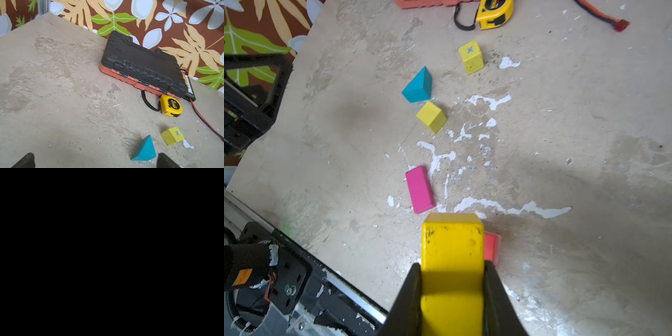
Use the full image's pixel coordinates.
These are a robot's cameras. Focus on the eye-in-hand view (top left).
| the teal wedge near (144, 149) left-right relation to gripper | right |
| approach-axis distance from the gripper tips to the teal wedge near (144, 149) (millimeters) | 99 |
